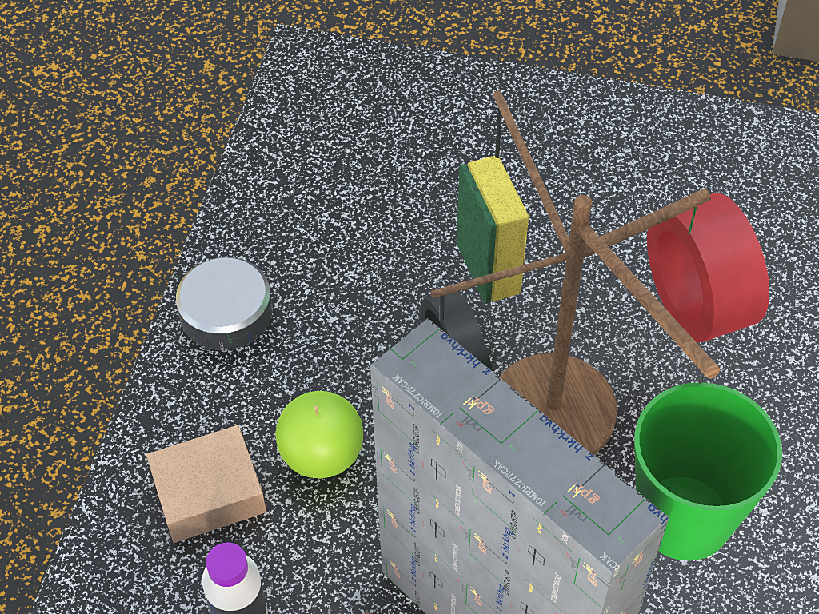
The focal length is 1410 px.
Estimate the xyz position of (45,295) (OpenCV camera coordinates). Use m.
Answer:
(-0.597, -0.019, 2.311)

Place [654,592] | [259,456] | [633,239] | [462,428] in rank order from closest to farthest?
[462,428], [654,592], [259,456], [633,239]

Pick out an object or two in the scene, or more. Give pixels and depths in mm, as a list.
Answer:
- sponge (491, 226): 1128 mm

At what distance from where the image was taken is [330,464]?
115.5 cm

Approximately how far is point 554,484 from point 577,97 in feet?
2.279

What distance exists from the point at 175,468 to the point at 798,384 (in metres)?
0.549

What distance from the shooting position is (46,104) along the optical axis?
255.9 cm

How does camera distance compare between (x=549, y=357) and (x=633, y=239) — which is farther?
(x=633, y=239)

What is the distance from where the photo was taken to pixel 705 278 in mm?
1076

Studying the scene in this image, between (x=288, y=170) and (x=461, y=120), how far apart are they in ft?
0.607

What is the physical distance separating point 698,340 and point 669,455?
21.5cm

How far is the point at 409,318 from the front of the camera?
4.237ft

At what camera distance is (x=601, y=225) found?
4.437 ft

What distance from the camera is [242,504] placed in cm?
115.3

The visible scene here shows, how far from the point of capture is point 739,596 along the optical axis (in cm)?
113.1

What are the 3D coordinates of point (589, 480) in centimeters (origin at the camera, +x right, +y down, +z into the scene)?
(10.8, 10.4, 84.3)

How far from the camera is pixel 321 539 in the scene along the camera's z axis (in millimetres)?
1164

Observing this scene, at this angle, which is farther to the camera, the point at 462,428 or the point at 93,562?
the point at 93,562
